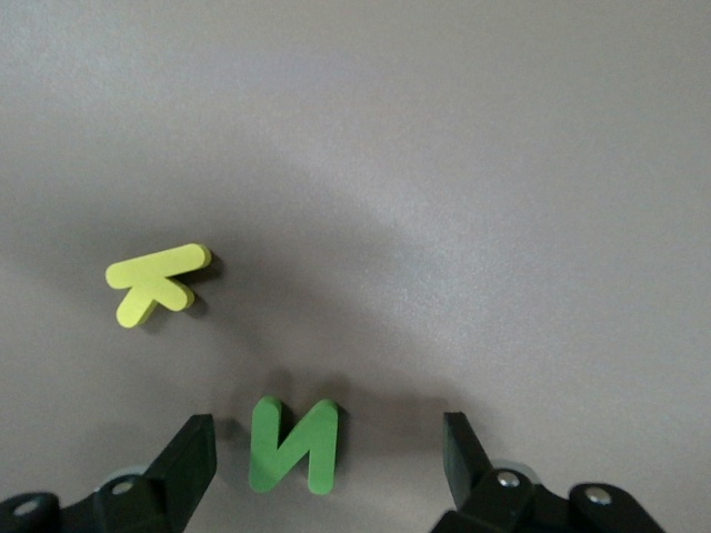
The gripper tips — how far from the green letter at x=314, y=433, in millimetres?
19 mm.
